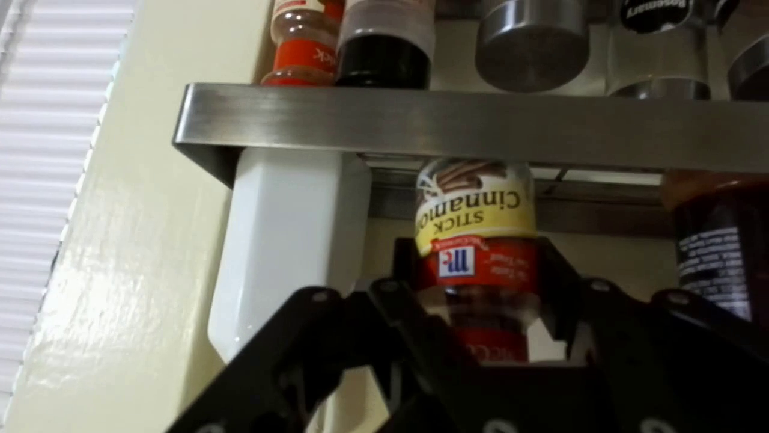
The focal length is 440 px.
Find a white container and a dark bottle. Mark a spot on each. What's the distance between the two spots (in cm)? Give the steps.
White container: pixel (283, 234), depth: about 16.7 cm
Dark bottle: pixel (721, 259), depth: about 15.0 cm
Gap in the image plane: about 15.3 cm
Depth gap = 16.7 - 15.0 = 1.7 cm
Total distance = sqrt(gap in the image plane^2 + depth gap^2) = sqrt(15.3^2 + 1.7^2) = 15.4 cm
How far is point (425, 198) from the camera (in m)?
0.158
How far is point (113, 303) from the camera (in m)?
0.209
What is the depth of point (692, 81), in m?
0.195
